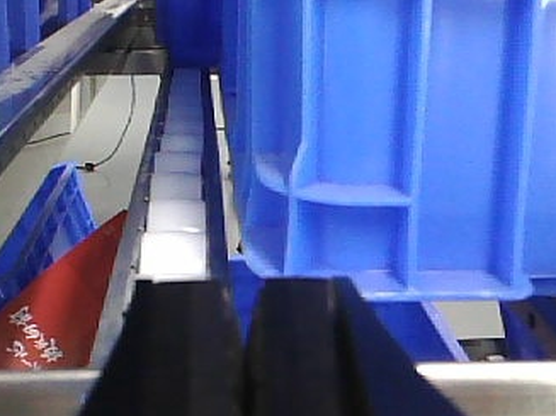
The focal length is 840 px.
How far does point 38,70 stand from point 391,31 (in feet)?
1.090

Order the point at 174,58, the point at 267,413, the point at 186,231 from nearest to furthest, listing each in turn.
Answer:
the point at 267,413
the point at 186,231
the point at 174,58

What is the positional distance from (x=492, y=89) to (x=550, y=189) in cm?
3.5

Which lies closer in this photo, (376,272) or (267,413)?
(267,413)

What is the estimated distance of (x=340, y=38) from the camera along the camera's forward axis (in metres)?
0.223

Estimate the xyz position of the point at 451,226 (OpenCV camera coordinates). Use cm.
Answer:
(4.9, 0.5, 24.4)

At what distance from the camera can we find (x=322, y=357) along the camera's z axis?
95mm

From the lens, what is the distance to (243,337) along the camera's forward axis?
10.4 centimetres

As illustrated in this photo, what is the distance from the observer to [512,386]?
0.609ft

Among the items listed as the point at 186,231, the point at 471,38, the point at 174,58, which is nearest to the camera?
the point at 471,38

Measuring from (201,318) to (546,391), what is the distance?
11.1 centimetres

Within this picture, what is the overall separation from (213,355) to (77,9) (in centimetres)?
72.3

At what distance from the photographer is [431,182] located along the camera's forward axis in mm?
238

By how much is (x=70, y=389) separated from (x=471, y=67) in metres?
0.130

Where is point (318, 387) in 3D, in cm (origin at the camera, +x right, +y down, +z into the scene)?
(0.4, 1.9, 9.1)

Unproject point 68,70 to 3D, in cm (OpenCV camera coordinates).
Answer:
(-13.5, -8.8, 53.0)

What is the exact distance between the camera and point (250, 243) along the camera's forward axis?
265mm

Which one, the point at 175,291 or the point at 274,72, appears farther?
the point at 274,72

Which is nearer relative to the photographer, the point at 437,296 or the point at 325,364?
the point at 325,364

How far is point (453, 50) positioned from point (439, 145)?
0.027 meters

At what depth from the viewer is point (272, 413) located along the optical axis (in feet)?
0.285

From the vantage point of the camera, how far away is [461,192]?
240 millimetres

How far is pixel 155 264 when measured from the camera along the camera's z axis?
32.0 centimetres
